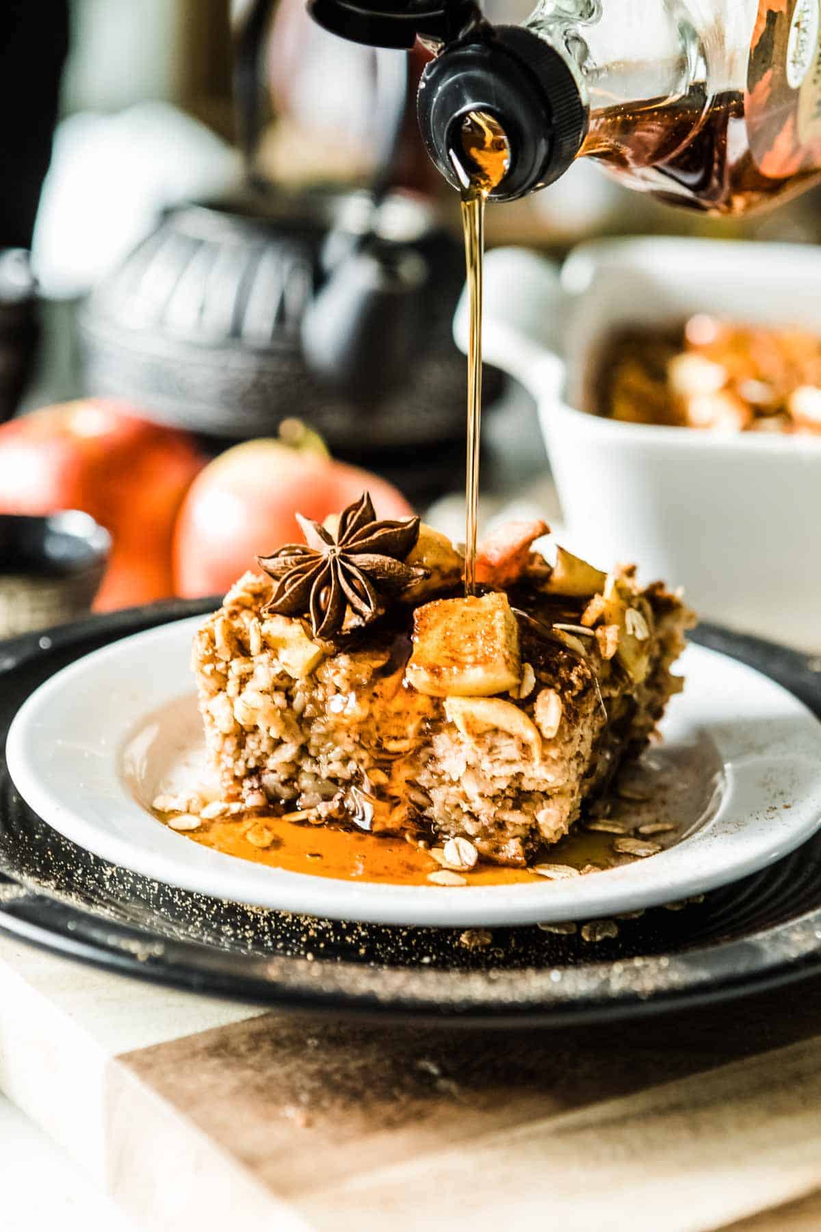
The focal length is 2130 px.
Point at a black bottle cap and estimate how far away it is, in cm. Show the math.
Pixel: (510, 100)
Opposite edges: (428, 64), (580, 147)
Apparent span = √((580 - 428)² + (147 - 64)²) = 173 px
True span ≈ 3.1 cm
Depth = focal length · true span / apparent span = 2130 · 3.1 / 173 = 38.2 cm
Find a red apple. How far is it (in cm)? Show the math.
Pixel: (263, 509)
Opposite edges: (176, 546), (368, 472)
Apparent span = √((368 - 176)² + (546 - 472)²) = 206 px
True span ≈ 6.2 cm
Depth = focal length · true span / apparent span = 2130 · 6.2 / 206 = 64.1 cm
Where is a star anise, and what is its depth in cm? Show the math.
Pixel: (343, 569)
Opposite edges: (263, 610), (417, 530)
Apparent span = √((417 - 263)² + (610 - 530)²) = 174 px
True span ≈ 3.5 cm
Depth = focal length · true span / apparent span = 2130 · 3.5 / 174 = 42.8 cm
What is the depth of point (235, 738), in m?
0.434
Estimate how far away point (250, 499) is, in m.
0.638
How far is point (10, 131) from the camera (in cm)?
83.9
